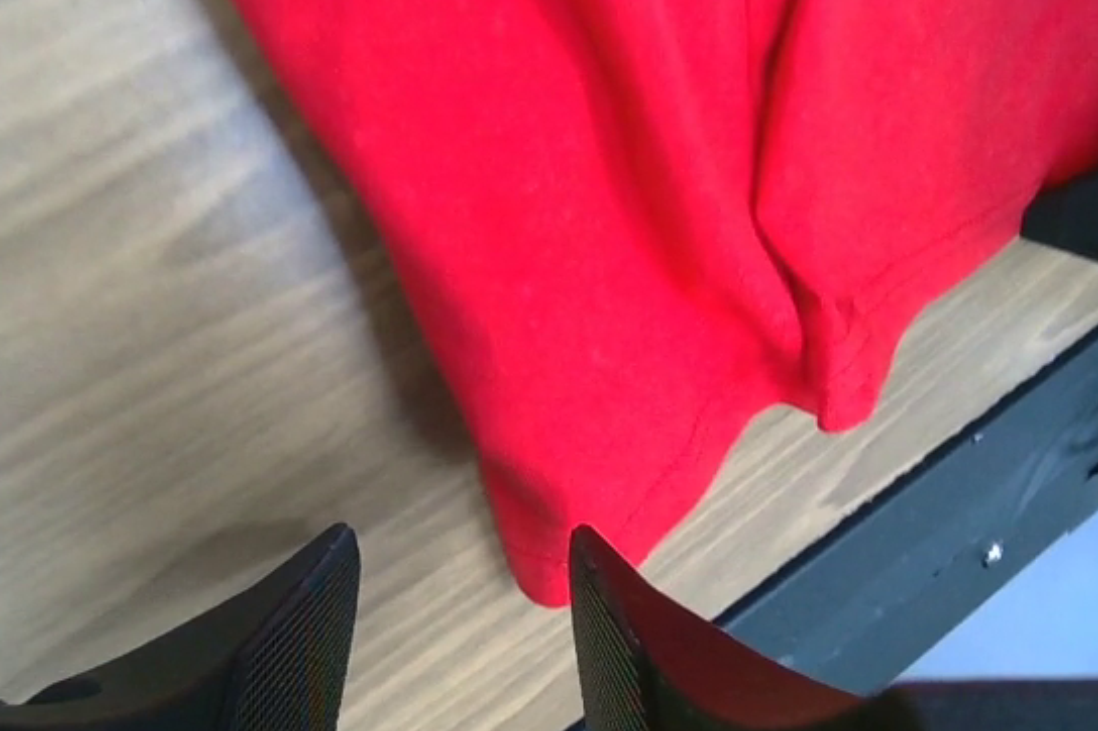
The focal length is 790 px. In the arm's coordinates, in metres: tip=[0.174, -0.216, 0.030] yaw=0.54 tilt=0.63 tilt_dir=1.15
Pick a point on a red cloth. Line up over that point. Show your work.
Red cloth: at (673, 182)
Where the gripper would land: (414, 491)
Gap right in the picture ~ 0.045 m
Gap up in the picture ~ 0.060 m
Picture right, in the arm's axes = (cos(yaw), sin(yaw)) = (cos(0.54), sin(0.54)) = (0.858, 0.514)
Picture up, in the arm's axes = (-sin(yaw), cos(yaw)) = (-0.514, 0.858)
Move = gap right * picture right + gap up * picture up = 0.045 * (0.858, 0.514) + 0.060 * (-0.514, 0.858) = (0.008, 0.075) m
Goal = tip + move = (0.174, -0.216) + (0.008, 0.075) = (0.182, -0.141) m
Length of the move = sqrt(0.008**2 + 0.075**2) = 0.075 m
Lined up already (within 0.02 m)? 0.075 >= 0.02, so no
